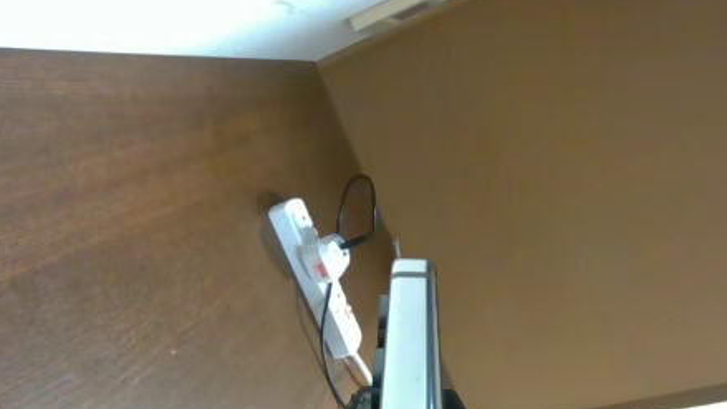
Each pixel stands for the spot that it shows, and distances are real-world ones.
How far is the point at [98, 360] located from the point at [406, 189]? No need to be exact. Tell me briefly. About 705 millimetres, straight-line.
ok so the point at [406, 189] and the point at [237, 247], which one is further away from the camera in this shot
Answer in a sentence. The point at [406, 189] is further away.
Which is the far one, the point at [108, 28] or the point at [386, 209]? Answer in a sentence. It would be the point at [386, 209].
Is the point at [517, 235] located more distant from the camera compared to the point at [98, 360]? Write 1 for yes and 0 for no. 1
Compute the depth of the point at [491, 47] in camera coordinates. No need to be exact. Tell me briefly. Maybe 913 millimetres.
